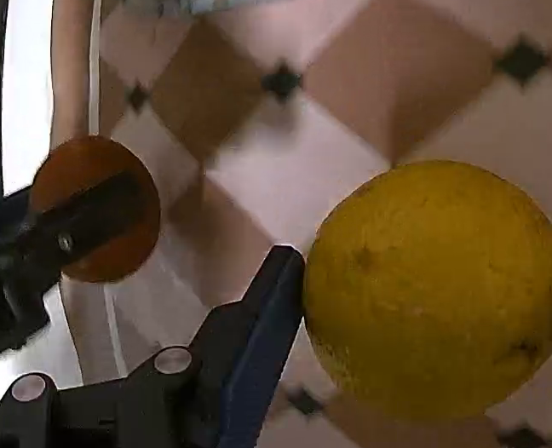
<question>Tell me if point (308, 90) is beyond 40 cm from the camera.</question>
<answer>No.</answer>
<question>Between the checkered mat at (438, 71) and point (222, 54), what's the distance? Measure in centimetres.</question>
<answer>8.7 cm.</answer>
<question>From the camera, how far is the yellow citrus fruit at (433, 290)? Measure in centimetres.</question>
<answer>8.6 cm.</answer>
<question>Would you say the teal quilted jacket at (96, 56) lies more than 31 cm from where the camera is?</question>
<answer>I don't see any teal quilted jacket in this image.</answer>
